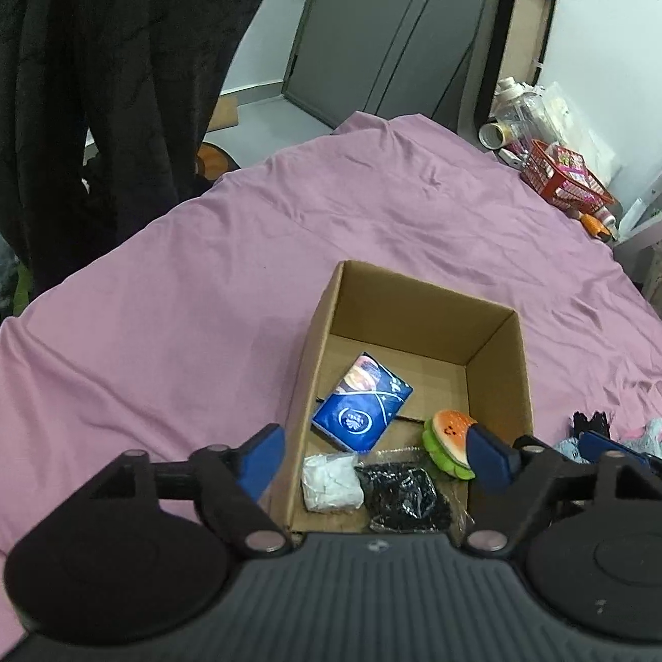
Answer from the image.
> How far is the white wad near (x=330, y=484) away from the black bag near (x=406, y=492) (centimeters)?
5.4 centimeters
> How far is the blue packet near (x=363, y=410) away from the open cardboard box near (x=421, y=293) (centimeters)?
10.5 centimeters
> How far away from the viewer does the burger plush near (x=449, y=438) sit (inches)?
10.9 inches
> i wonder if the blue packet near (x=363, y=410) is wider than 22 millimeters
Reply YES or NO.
YES
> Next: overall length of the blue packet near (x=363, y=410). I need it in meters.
0.073 meters
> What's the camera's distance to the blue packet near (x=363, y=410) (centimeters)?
29.1 centimeters
